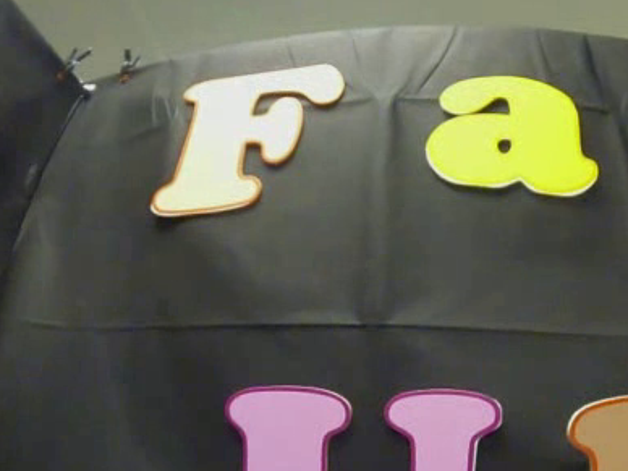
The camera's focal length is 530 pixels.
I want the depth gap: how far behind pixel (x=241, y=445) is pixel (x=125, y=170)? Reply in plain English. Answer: 0.255 metres more distance.
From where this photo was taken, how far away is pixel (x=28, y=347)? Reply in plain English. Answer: The camera is 0.658 metres from pixel (x=28, y=347).
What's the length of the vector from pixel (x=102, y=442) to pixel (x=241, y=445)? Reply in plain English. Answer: About 0.204 metres.
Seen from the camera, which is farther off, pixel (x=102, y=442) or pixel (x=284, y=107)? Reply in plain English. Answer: Pixel (x=284, y=107), by depth.
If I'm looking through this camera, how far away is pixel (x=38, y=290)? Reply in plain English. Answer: Approximately 0.703 metres.
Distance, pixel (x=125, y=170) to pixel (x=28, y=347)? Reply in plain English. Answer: Somewhere around 0.343 metres.
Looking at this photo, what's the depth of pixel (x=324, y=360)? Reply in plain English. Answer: Somewhere near 0.564 metres.
